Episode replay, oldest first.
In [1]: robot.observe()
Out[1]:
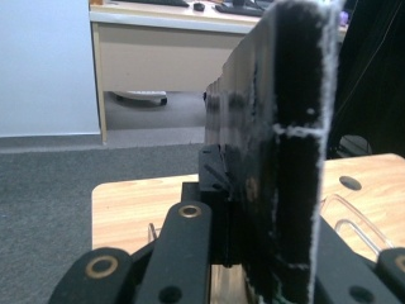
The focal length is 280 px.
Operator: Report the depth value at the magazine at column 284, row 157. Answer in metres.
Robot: 0.05 metres
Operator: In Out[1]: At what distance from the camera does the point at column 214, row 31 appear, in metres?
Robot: 1.41 metres
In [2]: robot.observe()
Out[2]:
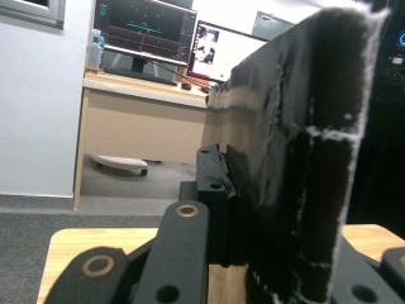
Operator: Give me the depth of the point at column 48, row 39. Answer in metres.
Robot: 1.18 metres
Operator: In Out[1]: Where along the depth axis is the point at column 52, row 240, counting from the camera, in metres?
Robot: 1.06 metres
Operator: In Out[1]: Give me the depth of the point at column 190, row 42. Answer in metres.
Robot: 1.43 metres
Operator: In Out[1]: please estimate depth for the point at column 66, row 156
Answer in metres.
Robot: 1.47 metres
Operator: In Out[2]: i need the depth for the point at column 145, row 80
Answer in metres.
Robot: 1.63 metres
